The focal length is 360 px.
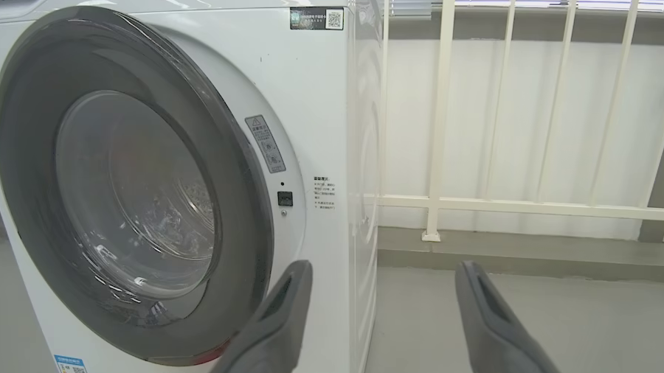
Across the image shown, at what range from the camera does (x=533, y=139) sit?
1.41 metres

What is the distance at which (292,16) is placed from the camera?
0.49 metres

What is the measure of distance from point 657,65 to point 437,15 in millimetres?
844

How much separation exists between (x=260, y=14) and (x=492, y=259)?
3.811ft

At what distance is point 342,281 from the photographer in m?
0.56

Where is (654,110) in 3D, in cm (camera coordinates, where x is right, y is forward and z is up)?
(124.3, 131.2, 30.7)

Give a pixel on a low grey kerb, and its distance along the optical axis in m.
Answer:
(601, 265), 1.205 m

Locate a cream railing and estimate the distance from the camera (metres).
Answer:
[601, 211], 1.299 metres

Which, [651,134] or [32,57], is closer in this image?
[32,57]

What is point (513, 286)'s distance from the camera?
3.929 feet

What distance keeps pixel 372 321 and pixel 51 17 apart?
2.806 feet

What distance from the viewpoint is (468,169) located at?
4.870 ft

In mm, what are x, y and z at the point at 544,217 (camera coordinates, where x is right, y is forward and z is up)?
(921, 1485, -128)

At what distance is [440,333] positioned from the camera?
0.96 m

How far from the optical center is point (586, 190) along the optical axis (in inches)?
54.26

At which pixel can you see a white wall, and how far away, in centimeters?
(524, 117), 139.8 centimeters

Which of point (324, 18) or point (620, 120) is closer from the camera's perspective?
point (324, 18)

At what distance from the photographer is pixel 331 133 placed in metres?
0.51
